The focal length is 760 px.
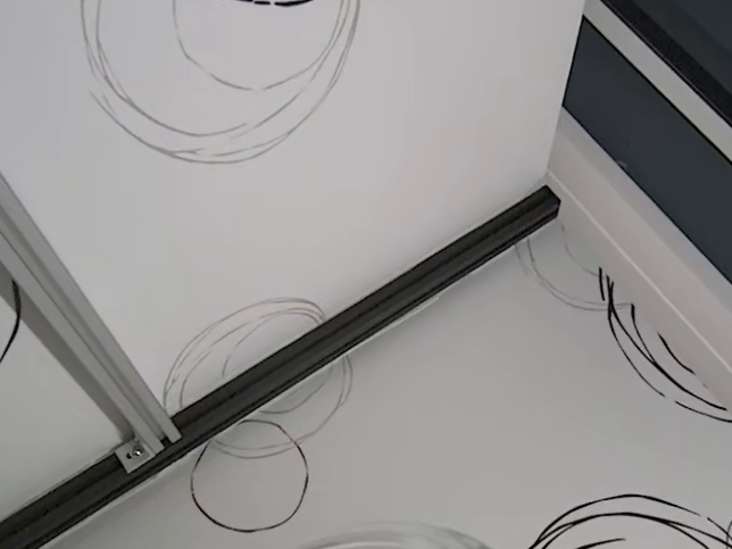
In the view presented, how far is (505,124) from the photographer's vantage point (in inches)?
31.49

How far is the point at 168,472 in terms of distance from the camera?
800 mm

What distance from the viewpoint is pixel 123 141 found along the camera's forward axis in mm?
560

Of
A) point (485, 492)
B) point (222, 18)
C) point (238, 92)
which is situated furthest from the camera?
point (485, 492)

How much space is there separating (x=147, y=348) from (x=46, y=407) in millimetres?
93

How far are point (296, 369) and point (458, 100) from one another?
1.019 feet

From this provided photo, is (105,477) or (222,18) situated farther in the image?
(105,477)

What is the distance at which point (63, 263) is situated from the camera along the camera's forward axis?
0.60 meters

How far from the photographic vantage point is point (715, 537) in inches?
28.21

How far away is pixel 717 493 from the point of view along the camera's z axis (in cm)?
74.3

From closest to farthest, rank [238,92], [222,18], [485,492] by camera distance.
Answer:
[222,18], [238,92], [485,492]

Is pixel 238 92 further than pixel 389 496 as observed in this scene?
No

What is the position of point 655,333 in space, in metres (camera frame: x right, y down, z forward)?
(0.340, 0.065, 0.854)

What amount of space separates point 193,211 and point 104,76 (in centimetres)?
13.8

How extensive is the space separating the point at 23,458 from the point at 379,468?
0.33 m

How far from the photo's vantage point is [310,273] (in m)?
0.78

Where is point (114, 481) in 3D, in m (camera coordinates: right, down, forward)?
(-0.244, 0.196, 0.773)

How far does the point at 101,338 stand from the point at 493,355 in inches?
16.43

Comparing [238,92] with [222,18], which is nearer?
[222,18]

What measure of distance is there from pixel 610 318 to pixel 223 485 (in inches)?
18.41

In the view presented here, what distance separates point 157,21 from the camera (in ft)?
1.71

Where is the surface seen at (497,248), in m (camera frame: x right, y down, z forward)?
(0.160, -0.025, 0.910)

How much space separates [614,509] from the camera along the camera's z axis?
74.1cm
